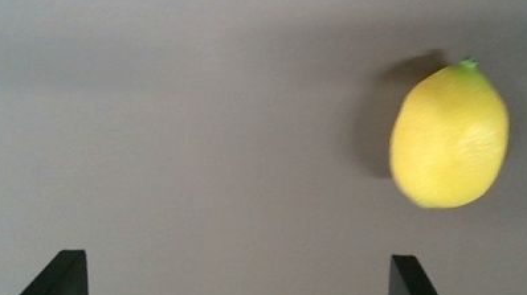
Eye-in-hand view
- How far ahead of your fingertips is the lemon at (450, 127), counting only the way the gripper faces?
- About 12.0cm.
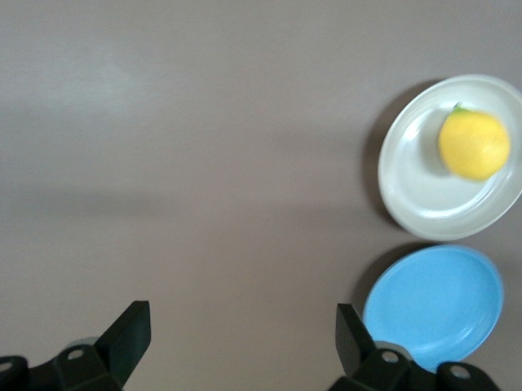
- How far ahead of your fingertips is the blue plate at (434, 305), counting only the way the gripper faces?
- About 27.4cm.
